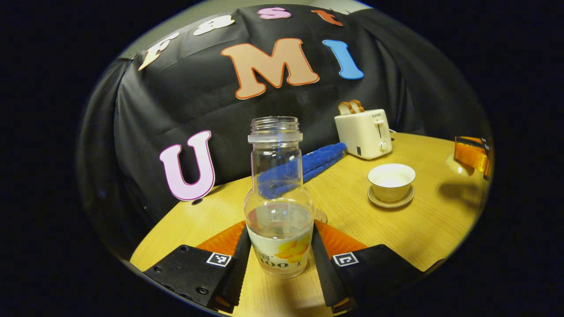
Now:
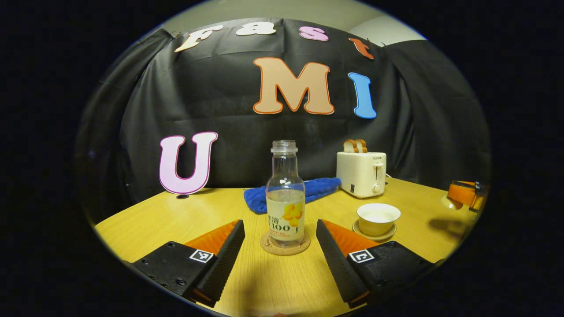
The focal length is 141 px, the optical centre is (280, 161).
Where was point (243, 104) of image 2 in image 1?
[225, 95]
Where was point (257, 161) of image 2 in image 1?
hidden
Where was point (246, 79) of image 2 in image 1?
[219, 71]
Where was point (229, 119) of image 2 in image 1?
[216, 113]
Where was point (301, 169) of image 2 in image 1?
[304, 139]
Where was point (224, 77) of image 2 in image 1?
[195, 74]
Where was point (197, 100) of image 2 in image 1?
[178, 105]
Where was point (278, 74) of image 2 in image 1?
[250, 58]
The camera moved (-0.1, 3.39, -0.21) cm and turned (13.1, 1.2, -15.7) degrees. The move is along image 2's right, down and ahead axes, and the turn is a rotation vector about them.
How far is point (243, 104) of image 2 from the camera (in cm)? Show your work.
Same point in image 1: (225, 95)
Lens distortion: too large to triangulate
Depth by eye ≈ 51.1 cm
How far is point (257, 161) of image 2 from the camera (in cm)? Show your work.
Same point in image 1: hidden, so can't triangulate
Depth by eye ≈ 54.7 cm
